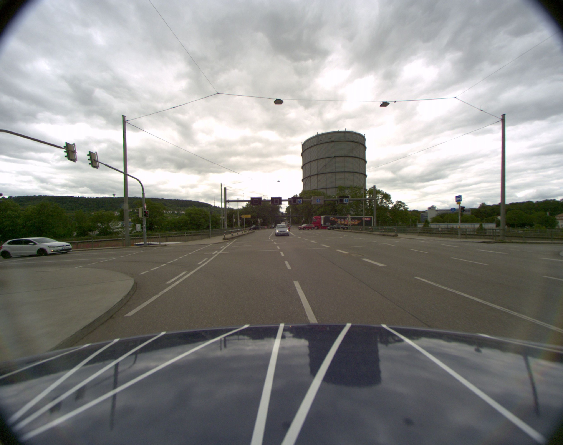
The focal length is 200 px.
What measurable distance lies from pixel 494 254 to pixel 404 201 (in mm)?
56720

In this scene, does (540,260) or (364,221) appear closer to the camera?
(540,260)

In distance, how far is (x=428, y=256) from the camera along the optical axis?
9379 mm

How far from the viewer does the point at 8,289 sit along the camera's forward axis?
5.35 meters

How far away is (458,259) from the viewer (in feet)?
28.6

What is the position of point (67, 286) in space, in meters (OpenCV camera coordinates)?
(-5.95, 1.71, 5.47)

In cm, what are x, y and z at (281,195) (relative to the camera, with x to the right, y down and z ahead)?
(-18, -460, 3112)

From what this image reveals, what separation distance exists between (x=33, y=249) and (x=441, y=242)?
31310 millimetres

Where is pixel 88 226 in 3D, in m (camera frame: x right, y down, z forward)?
(-59.82, 0.40, 60.77)

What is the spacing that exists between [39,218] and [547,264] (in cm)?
9181

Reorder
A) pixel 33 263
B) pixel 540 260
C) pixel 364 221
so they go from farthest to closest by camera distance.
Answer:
pixel 364 221 > pixel 33 263 > pixel 540 260

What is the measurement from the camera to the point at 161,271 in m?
7.84

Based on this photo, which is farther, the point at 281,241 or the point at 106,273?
the point at 281,241

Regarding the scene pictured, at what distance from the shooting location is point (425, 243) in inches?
615

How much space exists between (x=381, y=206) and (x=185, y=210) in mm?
60452

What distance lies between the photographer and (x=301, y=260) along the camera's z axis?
29.8 feet

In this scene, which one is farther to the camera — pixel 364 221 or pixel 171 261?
pixel 364 221

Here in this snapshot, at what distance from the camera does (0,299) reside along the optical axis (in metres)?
4.53

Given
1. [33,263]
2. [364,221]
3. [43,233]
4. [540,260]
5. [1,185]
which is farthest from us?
[43,233]

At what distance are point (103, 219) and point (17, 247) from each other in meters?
56.8

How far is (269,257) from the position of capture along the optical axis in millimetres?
10283

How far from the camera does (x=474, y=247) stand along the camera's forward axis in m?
12.9

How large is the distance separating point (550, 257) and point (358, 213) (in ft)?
193
